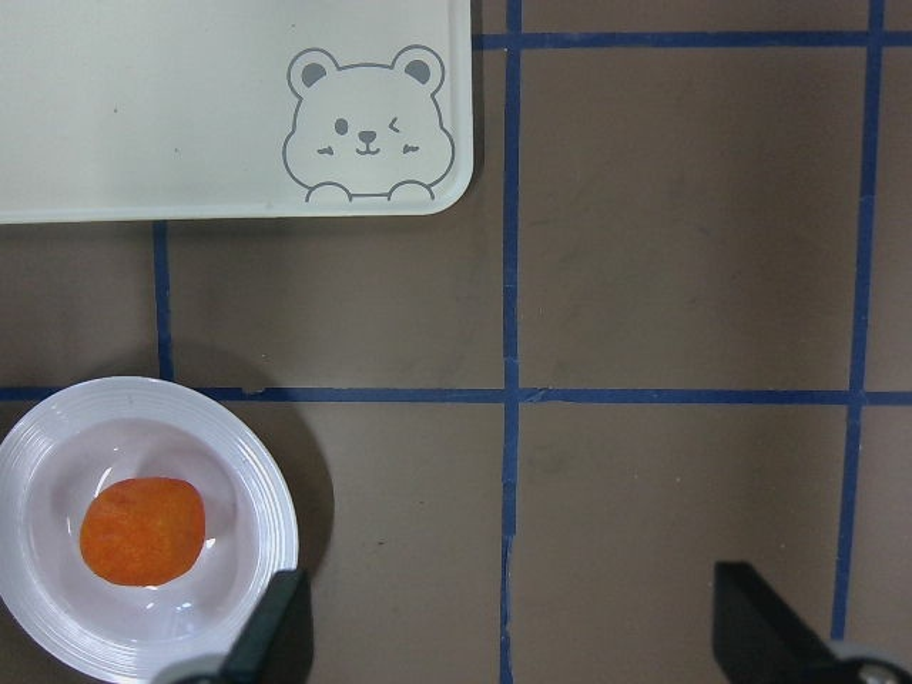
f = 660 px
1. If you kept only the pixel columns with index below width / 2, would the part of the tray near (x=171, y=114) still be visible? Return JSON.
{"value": "yes"}
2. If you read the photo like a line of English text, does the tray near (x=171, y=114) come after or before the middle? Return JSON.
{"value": "before"}
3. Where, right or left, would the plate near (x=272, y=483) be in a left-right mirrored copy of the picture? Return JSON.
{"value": "right"}
